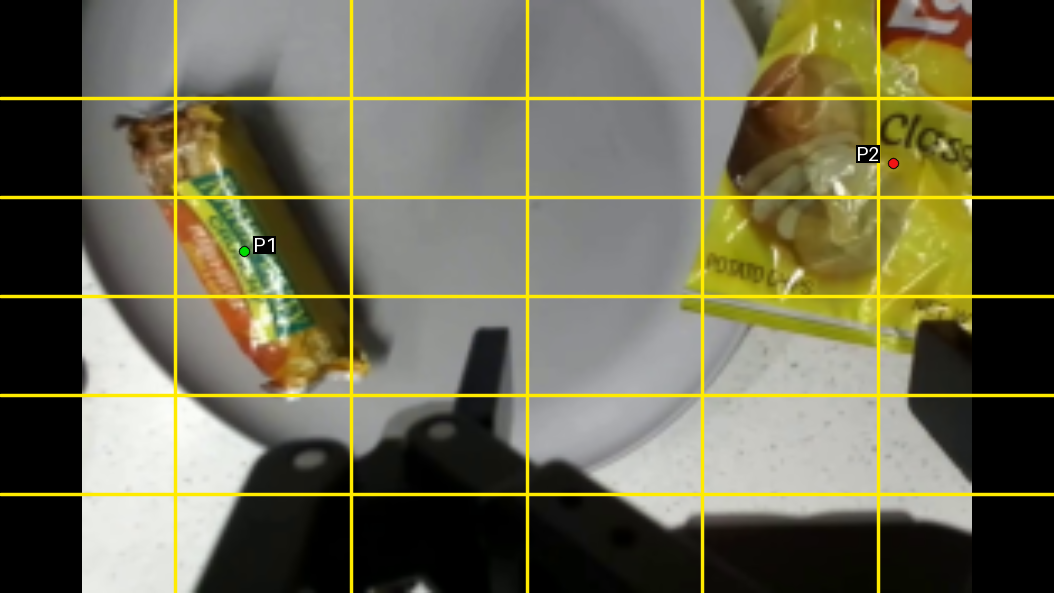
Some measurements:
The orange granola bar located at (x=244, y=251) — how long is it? 11.7cm
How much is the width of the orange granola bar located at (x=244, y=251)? 4.2cm
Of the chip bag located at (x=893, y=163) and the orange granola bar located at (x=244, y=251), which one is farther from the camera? the orange granola bar
